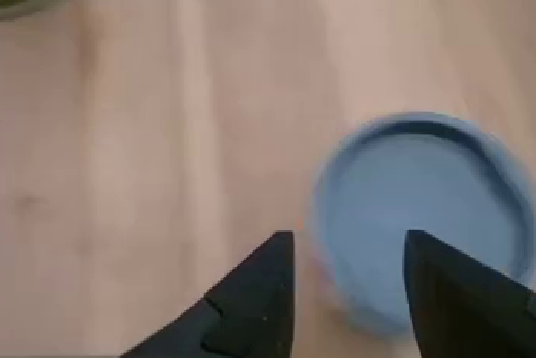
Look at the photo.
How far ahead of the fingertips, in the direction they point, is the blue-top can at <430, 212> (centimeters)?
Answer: The forward offset of the blue-top can at <430, 212> from the gripper's fingertips along the gripper's pointing direction is 4.0cm.
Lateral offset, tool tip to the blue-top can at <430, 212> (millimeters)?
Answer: The horizontal offset in the image from the tool tip to the blue-top can at <430, 212> is 26mm right.
